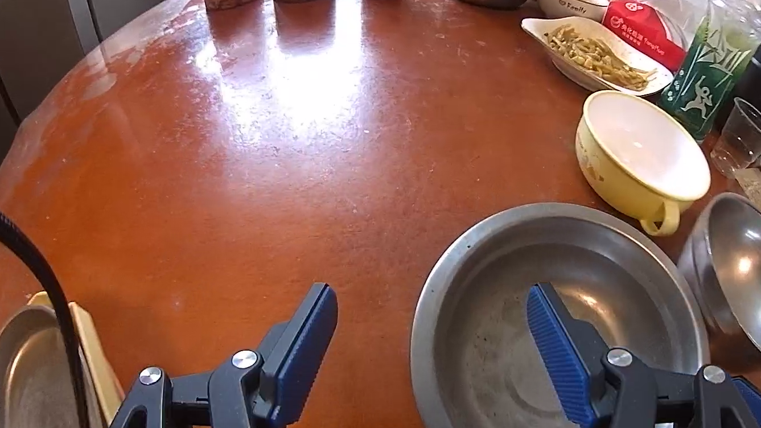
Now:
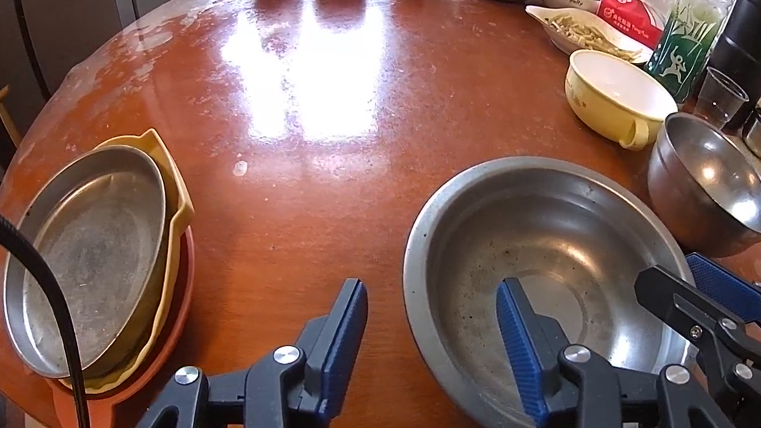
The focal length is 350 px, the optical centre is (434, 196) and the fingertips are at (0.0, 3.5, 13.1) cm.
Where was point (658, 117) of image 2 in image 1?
[691, 196]
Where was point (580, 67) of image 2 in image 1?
[595, 122]
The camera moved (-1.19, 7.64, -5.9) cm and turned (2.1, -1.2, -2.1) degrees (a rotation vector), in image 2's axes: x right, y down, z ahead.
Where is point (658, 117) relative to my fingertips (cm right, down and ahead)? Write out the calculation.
Match in image 1: (691, 196)
Lens distortion: too large to triangulate
Depth by eye ≈ 23.8 cm
Right of the camera ≈ 18.2 cm
Down from the camera ≈ -6.4 cm
From the fingertips = (right, down, depth) − fingertips = (18.2, -6.4, 23.8) − (0.0, 3.5, 13.1) = (18.2, -9.9, 10.7) cm
Between the fingers? no
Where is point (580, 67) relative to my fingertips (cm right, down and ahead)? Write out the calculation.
Match in image 1: (595, 122)
Lens distortion: too large to triangulate
Depth by eye ≈ 29.3 cm
Right of the camera ≈ 13.7 cm
Down from the camera ≈ -12.2 cm
From the fingertips = (right, down, depth) − fingertips = (13.7, -12.2, 29.3) − (0.0, 3.5, 13.1) = (13.7, -15.7, 16.2) cm
Between the fingers? no
